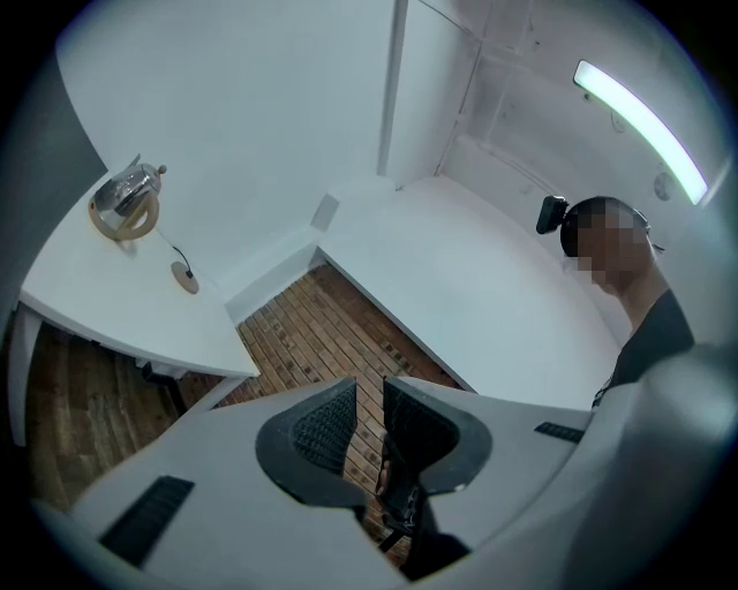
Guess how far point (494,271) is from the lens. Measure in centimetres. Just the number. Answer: 108.4
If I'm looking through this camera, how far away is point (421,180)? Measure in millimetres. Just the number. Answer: 1587
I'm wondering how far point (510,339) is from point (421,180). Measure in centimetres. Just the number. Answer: 165.1
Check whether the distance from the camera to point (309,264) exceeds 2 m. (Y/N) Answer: N
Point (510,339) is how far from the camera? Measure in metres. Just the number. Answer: 0.854
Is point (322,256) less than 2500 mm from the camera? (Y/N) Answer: Y
